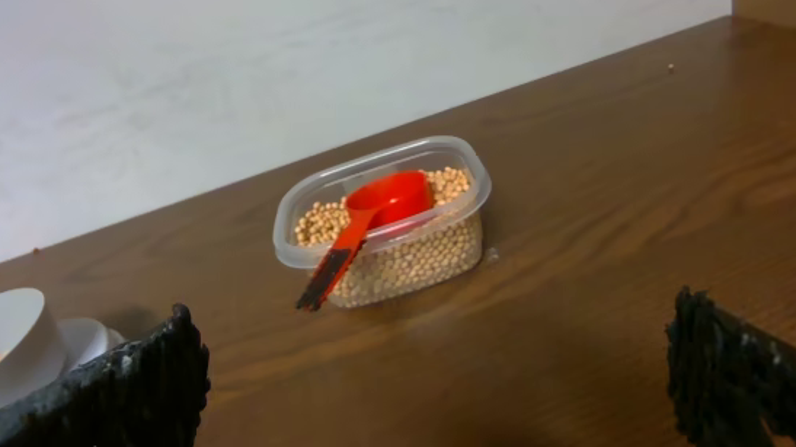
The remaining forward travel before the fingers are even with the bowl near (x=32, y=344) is 153 millimetres.
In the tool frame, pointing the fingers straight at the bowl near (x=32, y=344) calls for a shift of 250 millimetres to the left and 145 millimetres down.
